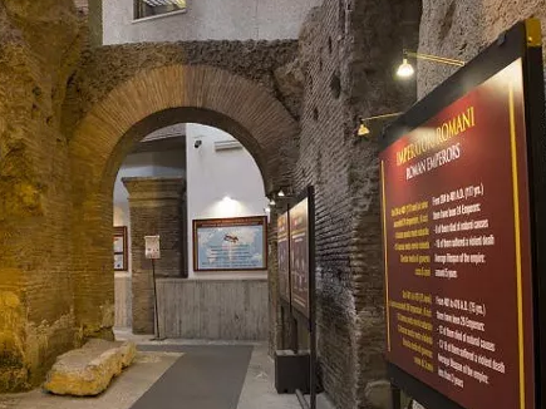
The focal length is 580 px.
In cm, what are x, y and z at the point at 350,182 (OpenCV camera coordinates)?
(70, -20, 562)

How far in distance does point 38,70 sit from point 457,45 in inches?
234

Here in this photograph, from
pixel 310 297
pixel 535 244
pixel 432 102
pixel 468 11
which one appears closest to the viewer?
pixel 535 244

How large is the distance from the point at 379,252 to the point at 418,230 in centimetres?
299

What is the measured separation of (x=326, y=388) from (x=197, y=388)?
165 centimetres

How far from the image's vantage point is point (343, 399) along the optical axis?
19.0 ft

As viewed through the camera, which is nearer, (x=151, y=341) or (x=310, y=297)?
(x=310, y=297)

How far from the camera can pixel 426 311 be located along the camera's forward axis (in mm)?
2371

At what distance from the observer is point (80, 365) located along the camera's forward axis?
6683 mm

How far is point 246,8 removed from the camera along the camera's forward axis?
14.4 m

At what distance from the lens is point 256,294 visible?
12614 mm

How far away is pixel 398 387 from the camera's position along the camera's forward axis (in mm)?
2842

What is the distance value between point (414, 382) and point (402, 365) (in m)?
0.15

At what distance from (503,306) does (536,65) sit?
0.67 metres

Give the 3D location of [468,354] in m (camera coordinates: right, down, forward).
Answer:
(0.64, 0.50, 2.03)

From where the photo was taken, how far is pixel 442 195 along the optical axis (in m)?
2.18

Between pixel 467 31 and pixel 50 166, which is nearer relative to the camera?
pixel 467 31

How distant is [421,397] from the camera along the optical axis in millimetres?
2482

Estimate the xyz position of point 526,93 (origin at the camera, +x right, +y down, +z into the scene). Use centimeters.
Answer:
(66, -29, 171)

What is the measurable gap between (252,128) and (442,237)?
731 centimetres

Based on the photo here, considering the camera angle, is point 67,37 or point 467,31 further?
point 67,37

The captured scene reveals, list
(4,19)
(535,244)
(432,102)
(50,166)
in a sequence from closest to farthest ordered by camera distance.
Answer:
(535,244)
(432,102)
(4,19)
(50,166)

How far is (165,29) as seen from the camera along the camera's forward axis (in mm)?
14980
